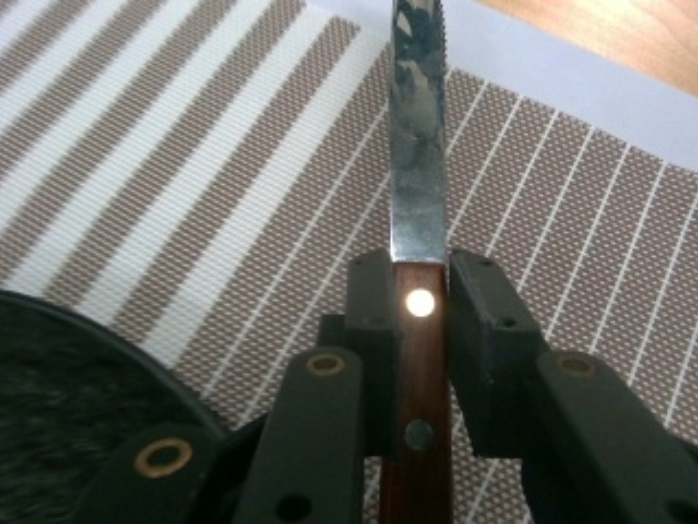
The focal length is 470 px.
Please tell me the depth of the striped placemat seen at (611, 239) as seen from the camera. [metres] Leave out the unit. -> 0.140
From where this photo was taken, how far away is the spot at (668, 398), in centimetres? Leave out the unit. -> 12.6
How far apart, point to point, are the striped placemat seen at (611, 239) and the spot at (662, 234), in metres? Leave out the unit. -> 0.016
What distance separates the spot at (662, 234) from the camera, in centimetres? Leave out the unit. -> 14.0
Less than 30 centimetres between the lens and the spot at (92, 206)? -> yes
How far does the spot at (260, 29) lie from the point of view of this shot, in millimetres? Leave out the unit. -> 164
